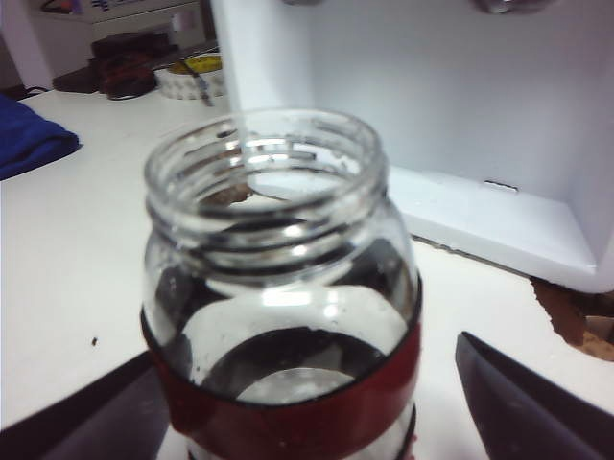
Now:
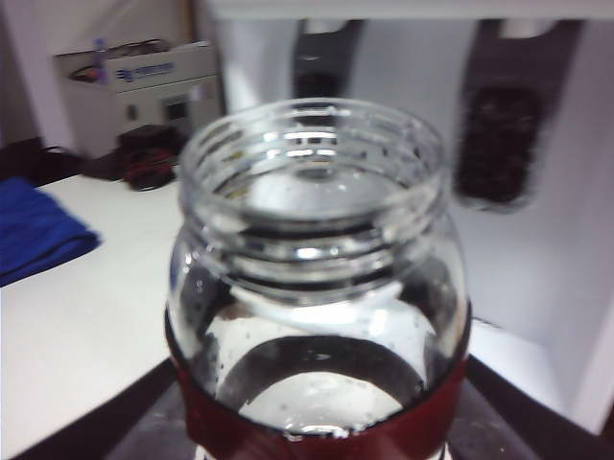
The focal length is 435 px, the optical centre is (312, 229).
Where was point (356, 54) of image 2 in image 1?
out of view
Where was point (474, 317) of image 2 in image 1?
[487, 181]
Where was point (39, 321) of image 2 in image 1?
[19, 217]
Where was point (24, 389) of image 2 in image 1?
[4, 277]
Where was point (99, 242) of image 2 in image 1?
[79, 145]
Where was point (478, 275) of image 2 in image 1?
[493, 129]
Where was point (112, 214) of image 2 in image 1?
[92, 121]
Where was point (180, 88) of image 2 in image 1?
[161, 17]
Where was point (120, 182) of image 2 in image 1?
[98, 94]
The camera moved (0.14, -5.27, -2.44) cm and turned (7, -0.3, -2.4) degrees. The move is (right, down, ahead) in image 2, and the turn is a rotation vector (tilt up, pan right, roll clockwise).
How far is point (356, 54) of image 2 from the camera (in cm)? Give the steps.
Match in image 1: out of view, so can't triangulate
Depth by eye ≈ 23.4 cm
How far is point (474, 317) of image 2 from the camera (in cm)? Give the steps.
Match in image 1: (487, 181)
Lens distortion: small
With the camera's turn undone = (487, 181) rotated by (-7, 0.3, 2.4) degrees = (490, 242)
Disparity in y = 242 - 317 = -75 px
Pixels from centre = 242 - 229 = 13 px
Depth = (focal length · move down - pixels from centre · move ahead) / disparity = (435 · (-5.27) - 13 · (-2.44)) / (-75) = (-2292.45 - (-31.72)) / (-75) = -2260.73 / (-75) = 30.1 cm
